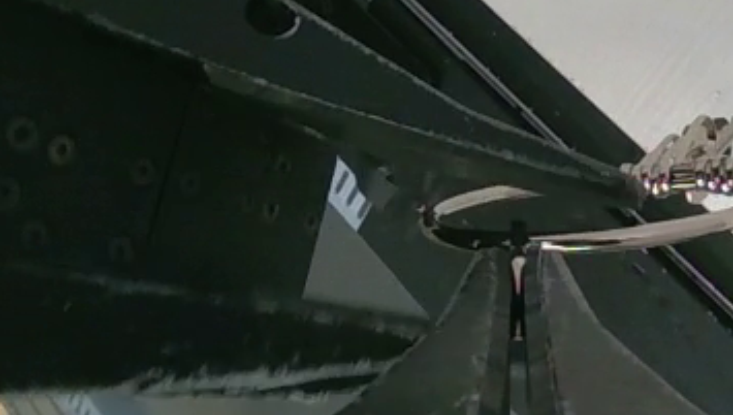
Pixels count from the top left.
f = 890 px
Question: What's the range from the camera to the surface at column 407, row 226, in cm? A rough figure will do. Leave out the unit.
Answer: 51

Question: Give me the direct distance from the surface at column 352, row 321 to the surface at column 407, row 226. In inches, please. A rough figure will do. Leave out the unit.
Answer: 13

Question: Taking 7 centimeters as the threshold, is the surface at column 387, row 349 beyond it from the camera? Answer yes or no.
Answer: yes

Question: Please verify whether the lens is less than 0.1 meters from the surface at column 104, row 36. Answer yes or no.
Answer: no

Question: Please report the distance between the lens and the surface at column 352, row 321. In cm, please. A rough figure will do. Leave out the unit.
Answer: 17

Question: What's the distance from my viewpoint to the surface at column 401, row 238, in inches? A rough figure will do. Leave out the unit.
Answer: 20

